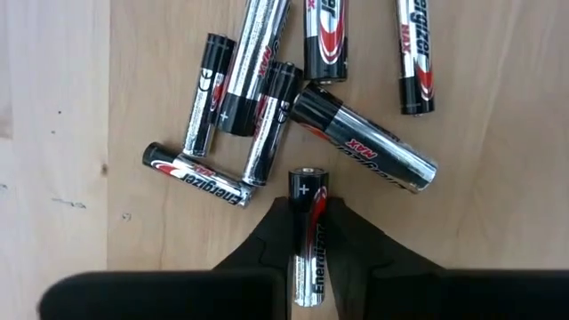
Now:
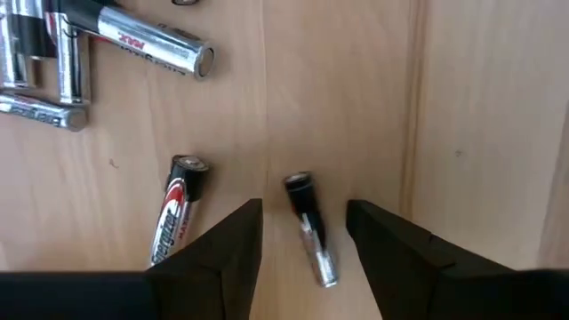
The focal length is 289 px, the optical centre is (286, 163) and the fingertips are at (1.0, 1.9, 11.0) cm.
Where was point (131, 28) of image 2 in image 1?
[366, 137]
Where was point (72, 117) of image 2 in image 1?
[250, 198]
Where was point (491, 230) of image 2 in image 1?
out of view
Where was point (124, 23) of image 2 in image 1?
[360, 132]
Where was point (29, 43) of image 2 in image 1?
[234, 121]
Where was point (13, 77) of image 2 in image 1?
[194, 145]
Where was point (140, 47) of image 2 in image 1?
[368, 156]
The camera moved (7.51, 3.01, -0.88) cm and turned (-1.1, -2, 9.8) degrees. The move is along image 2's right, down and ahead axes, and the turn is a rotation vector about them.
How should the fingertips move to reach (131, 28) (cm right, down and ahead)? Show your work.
Same point in image 1: (366, 137)
Lens distortion: small
Without the rotation = (366, 137) rotated by (1.1, 2, -9.8) degrees = (371, 117)
Shift in x = 371 - 131 = 240 px
Pixels from centre = 371 - 286 = 85 px
Depth = (focal length * move right - pixels from centre * move ahead) / shift = (289 * 7.51 - 85 * (-0.88)) / 240 = (2170.39 - (-74.8)) / 240 = 2245.19 / 240 = 9.4 cm
Right of the camera = (x - centre x) * depth / focal length = (131 - 286) * 9.4 / 289 = -5.0 cm
Down from the camera = (y - centre y) * depth / focal length = (28 - 163) * 9.4 / 289 = -4.4 cm
From the fingertips = (right, down, depth) - fingertips = (-5.0, -4.4, 9.4) - (1.0, 1.9, 11.0) = (-6.0, -6.3, -1.6) cm
Is that point where the fingertips would close? no
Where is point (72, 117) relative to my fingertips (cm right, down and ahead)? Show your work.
Same point in image 1: (250, 198)
Lens distortion: small
Without the rotation = (250, 198) rotated by (1.1, 2, -9.8) degrees = (266, 197)
Shift in x = 266 - 72 = 194 px
Pixels from centre = 266 - 286 = -20 px
Depth = (focal length * move right - pixels from centre * move ahead) / shift = (289 * 7.51 - (-20) * (-0.88)) / 194 = (2170.39 - 17.6) / 194 = 2152.79 / 194 = 11.1 cm
Right of the camera = (x - centre x) * depth / focal length = (72 - 286) * 11.1 / 289 = -8.2 cm
Down from the camera = (y - centre y) * depth / focal length = (117 - 163) * 11.1 / 289 = -1.8 cm
From the fingertips = (right, down, depth) - fingertips = (-8.2, -1.8, 11.1) - (1.0, 1.9, 11.0) = (-9.2, -3.7, 0.1) cm
Is that point where the fingertips would close? no
